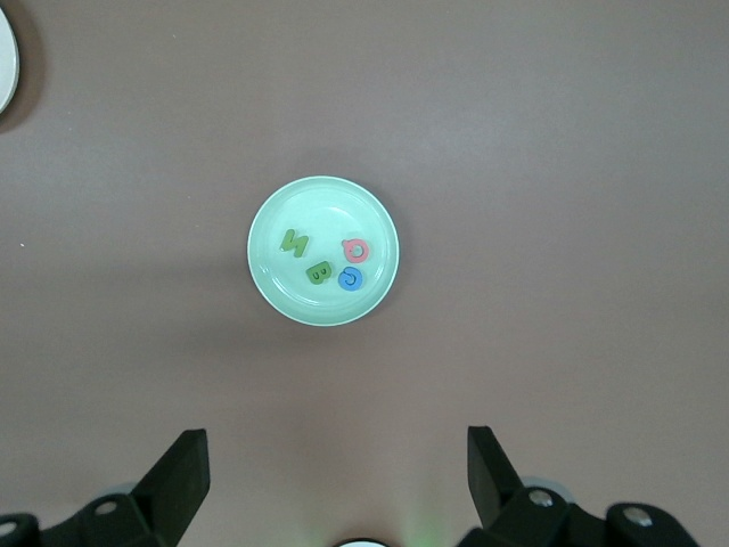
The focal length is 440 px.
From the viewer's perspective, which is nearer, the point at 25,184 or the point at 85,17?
the point at 85,17

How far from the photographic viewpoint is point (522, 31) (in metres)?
0.545

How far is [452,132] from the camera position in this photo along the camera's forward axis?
570mm

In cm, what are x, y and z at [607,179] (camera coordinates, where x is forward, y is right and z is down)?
(57.7, 31.8, -12.6)

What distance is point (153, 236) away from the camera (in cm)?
60.1

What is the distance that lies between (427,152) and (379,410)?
370 millimetres

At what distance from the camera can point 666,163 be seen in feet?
1.878

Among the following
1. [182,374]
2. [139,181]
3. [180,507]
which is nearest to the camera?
[180,507]

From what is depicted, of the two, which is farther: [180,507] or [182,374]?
[182,374]

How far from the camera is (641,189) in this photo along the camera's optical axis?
579mm

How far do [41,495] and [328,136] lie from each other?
0.703 m

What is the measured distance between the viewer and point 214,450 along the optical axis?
0.661m

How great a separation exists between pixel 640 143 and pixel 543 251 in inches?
7.23

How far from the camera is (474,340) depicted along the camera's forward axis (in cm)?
62.2

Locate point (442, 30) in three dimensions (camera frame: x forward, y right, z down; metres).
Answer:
(0.547, 0.094, -0.306)

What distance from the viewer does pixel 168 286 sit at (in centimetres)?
61.4

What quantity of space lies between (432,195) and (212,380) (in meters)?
0.408

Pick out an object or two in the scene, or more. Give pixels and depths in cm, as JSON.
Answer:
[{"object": "pale mint green plate", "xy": [313, 212], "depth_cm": 58.8}]
